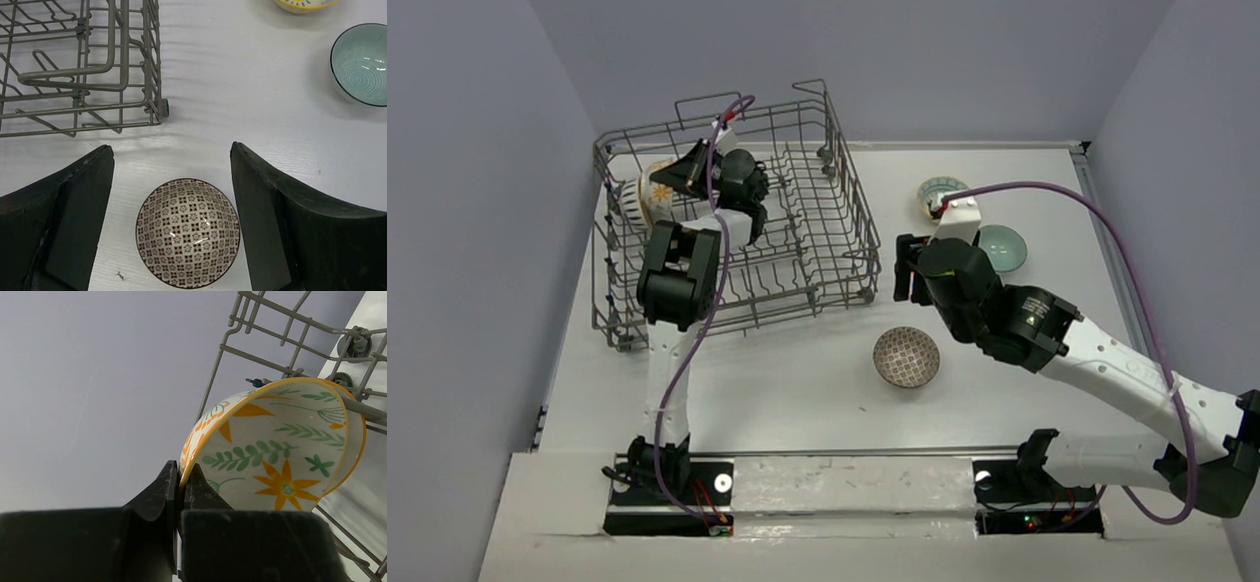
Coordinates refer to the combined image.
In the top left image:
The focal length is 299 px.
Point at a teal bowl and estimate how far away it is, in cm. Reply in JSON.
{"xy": [376, 64], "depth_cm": 40.1}
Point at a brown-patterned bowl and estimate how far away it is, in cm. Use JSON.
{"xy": [188, 232], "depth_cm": 36.9}
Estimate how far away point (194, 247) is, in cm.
36.7
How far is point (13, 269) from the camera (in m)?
0.064
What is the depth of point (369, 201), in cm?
37.9
